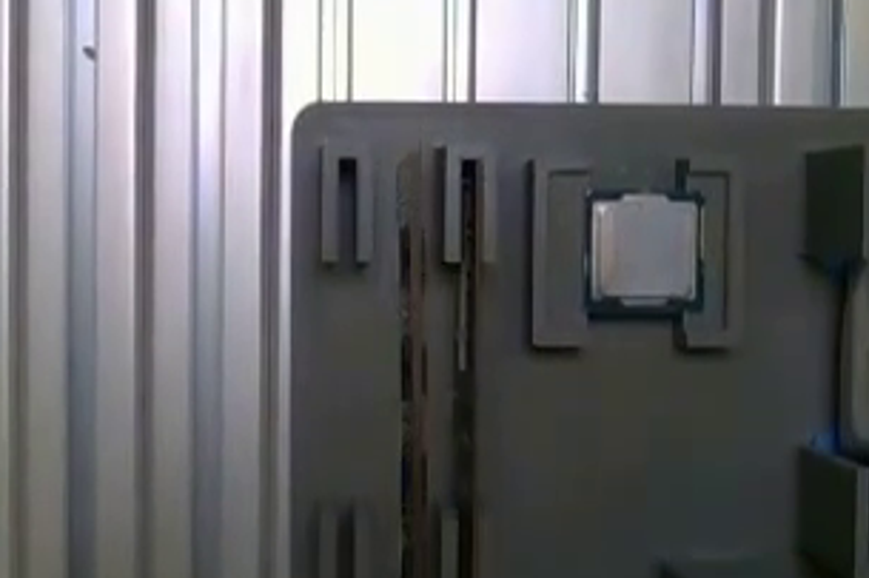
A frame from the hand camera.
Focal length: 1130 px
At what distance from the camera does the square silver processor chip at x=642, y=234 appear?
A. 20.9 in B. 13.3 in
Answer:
B
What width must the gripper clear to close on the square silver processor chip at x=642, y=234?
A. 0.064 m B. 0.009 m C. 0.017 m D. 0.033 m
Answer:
D
